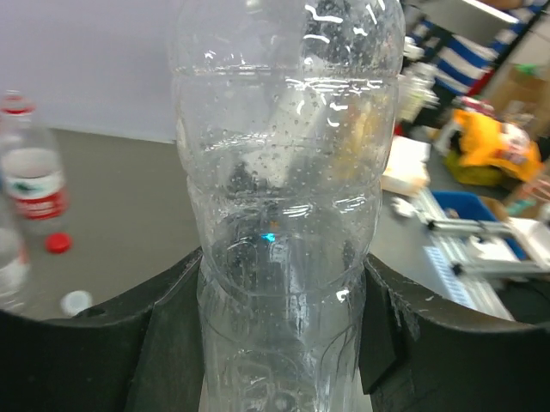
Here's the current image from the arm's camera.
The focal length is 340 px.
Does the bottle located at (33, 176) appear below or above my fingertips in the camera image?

Above

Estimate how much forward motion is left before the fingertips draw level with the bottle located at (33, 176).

Approximately 22 centimetres

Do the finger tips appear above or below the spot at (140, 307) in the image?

Above

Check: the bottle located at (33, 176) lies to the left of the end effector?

Yes

